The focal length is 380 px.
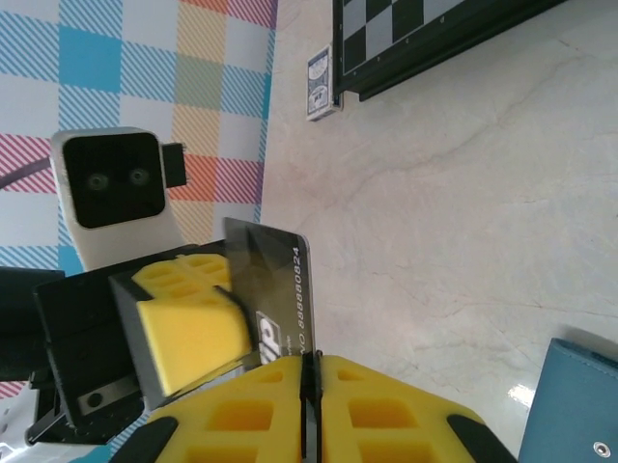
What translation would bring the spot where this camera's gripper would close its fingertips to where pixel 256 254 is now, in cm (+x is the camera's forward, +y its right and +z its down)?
(1.8, -1.5, -2.9)

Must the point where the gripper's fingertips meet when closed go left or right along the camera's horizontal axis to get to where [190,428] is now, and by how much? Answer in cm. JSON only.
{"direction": "left", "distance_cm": 2.0}

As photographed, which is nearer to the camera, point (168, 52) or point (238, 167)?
point (168, 52)

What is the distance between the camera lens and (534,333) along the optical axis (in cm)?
28.8

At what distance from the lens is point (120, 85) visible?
2.083 ft

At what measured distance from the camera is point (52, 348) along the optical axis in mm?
156

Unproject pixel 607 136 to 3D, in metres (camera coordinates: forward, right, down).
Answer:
(0.248, 0.200, -0.064)

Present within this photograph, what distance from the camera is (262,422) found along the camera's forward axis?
0.07 metres

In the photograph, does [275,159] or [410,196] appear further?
[275,159]

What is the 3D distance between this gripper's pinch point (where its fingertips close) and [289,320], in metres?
0.01

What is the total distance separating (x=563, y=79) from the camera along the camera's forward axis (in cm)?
27.1

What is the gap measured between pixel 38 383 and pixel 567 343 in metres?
0.35

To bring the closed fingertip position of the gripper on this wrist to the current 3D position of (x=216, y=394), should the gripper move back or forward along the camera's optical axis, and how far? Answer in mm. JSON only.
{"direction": "back", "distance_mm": 22}

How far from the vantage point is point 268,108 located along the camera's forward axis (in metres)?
0.77

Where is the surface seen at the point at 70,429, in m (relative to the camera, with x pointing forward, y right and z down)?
(0.265, -0.165, 0.139)

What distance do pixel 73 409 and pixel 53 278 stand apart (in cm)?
9.6

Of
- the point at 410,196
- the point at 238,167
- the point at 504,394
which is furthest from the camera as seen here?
the point at 238,167

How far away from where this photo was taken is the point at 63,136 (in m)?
0.16

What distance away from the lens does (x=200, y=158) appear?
28.43 inches

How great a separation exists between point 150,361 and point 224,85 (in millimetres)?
678

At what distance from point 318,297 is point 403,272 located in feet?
0.58

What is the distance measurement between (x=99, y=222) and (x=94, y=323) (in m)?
0.04

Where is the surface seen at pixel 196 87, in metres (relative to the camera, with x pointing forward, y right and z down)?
(0.696, -0.199, -0.269)

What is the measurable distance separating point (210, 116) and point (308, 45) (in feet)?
0.78

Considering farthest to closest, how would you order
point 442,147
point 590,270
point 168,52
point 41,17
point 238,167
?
1. point 238,167
2. point 168,52
3. point 41,17
4. point 442,147
5. point 590,270

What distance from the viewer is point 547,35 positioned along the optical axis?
0.28m

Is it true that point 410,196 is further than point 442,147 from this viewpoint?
Yes
